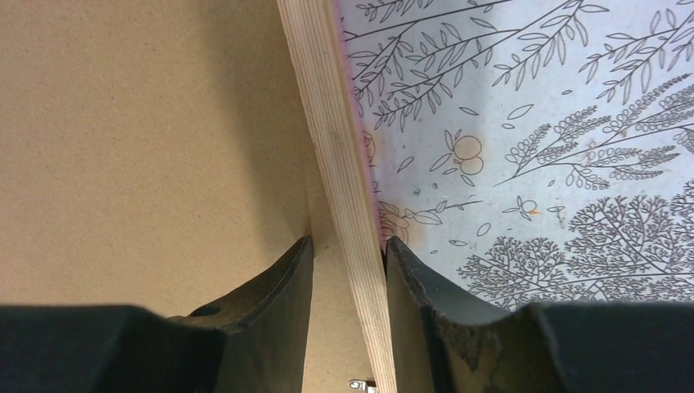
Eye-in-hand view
[INFO] depth at pixel (80, 88): 13.7 centimetres
[INFO] pixel (247, 21) distance from viewpoint: 11.9 centimetres
[INFO] pixel (621, 105) depth (from camera): 12.3 centimetres
